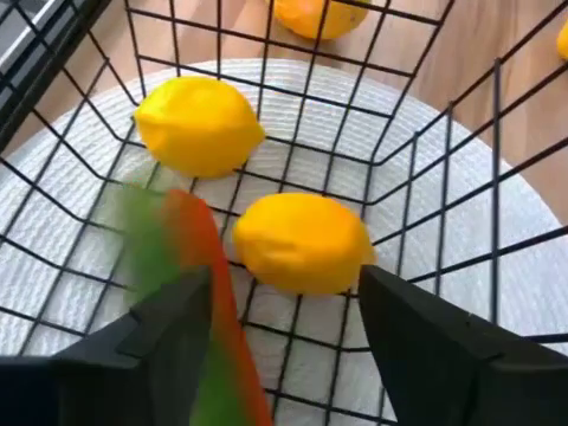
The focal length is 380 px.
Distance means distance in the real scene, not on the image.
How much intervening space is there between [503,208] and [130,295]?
0.742 ft

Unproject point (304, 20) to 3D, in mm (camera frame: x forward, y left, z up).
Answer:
(268, -14, 134)

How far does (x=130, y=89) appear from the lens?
0.253 metres

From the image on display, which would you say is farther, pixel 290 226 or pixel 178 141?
pixel 178 141

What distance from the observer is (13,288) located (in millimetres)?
193

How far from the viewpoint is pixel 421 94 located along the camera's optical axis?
278 mm

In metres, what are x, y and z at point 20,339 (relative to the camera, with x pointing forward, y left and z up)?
(0.184, 0.134, -0.064)

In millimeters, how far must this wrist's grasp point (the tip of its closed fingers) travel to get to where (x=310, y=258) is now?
66

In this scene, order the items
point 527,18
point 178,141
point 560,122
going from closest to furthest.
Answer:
point 178,141 < point 560,122 < point 527,18

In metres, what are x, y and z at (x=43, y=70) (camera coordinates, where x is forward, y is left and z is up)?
(0.244, 0.161, 0.095)

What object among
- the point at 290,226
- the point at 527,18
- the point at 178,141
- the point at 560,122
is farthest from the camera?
the point at 527,18

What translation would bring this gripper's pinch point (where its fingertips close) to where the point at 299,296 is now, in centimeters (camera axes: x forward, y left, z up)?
(9.8, -0.6, -2.5)

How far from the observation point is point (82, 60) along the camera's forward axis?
0.259 m

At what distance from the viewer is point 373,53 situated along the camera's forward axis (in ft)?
0.946

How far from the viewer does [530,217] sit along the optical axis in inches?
9.61

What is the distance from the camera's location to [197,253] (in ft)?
0.689

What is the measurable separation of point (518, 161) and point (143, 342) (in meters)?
0.274

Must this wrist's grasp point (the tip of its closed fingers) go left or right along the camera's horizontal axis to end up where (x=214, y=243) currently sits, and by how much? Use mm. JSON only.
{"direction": "left", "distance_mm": 42}

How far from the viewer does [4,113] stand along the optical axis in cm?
22.7

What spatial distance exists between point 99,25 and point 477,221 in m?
0.294

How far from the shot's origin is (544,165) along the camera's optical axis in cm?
26.3

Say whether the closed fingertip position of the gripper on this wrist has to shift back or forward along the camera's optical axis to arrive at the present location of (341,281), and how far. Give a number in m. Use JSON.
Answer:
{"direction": "forward", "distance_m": 0.075}

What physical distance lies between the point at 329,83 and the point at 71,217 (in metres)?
0.190

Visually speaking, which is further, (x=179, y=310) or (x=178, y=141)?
(x=178, y=141)

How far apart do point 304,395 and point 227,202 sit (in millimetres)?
112

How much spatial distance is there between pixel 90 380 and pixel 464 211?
0.789ft

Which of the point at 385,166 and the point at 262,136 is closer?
the point at 262,136
